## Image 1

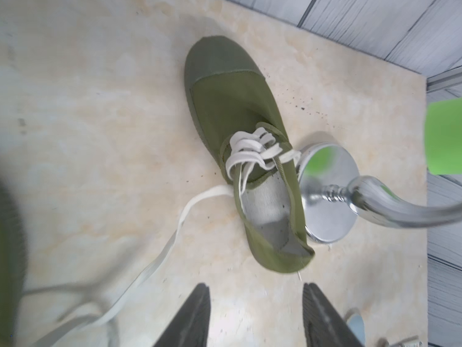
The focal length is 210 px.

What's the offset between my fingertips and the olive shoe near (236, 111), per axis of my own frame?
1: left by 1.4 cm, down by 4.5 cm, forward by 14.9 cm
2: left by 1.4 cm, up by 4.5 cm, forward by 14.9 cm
2: left by 1.4 cm, up by 4.5 cm, forward by 14.9 cm
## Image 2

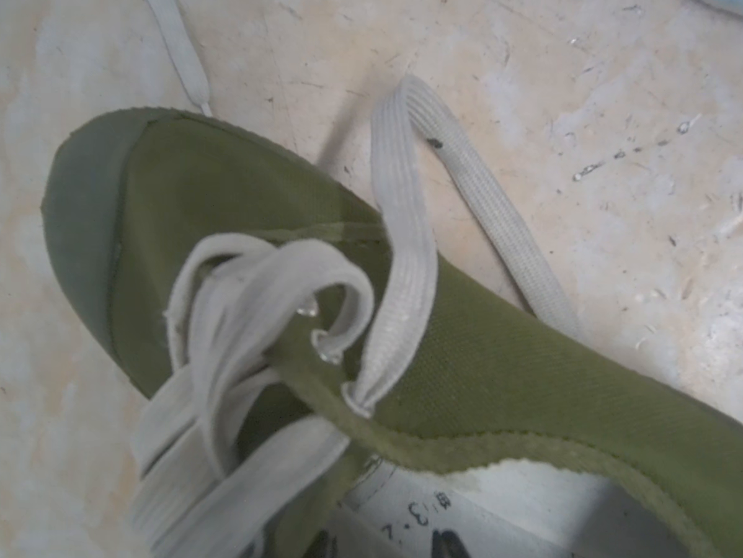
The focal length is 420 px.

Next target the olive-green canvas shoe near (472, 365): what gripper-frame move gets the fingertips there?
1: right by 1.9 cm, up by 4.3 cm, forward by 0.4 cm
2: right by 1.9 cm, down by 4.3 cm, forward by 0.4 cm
1: right by 1.9 cm, up by 4.3 cm, forward by 0.4 cm
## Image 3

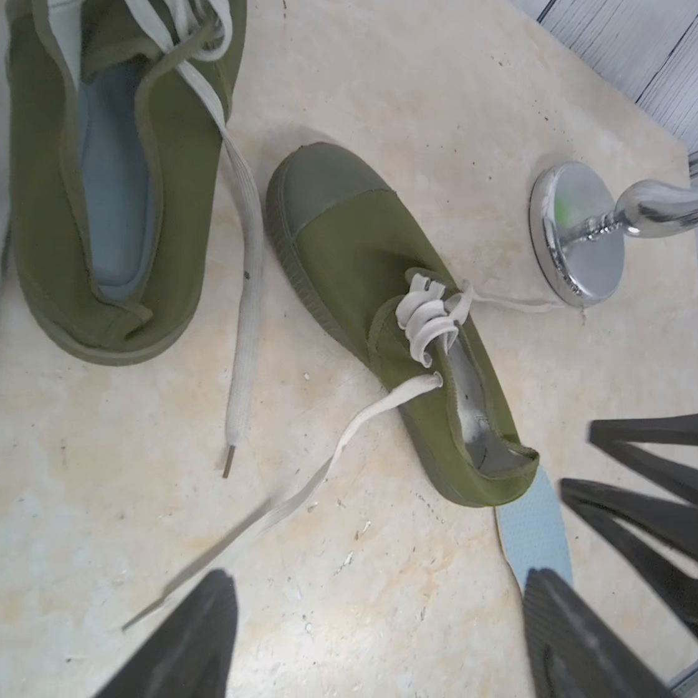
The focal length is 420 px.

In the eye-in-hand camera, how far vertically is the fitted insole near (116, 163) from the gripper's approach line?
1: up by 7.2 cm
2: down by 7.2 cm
1: up by 7.2 cm
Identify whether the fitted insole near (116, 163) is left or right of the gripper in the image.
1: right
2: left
2: left
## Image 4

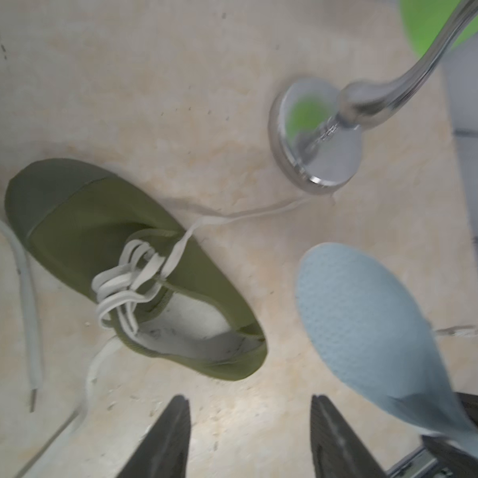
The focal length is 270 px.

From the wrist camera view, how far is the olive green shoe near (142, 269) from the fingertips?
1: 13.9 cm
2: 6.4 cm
1: 13.9 cm
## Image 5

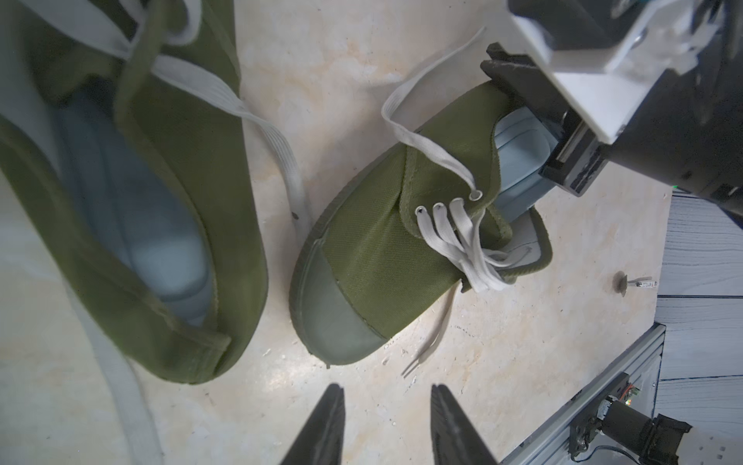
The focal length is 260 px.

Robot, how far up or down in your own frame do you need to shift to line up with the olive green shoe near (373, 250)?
up by 1.2 cm
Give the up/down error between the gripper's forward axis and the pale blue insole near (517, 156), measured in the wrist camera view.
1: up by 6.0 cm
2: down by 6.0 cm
1: up by 6.0 cm
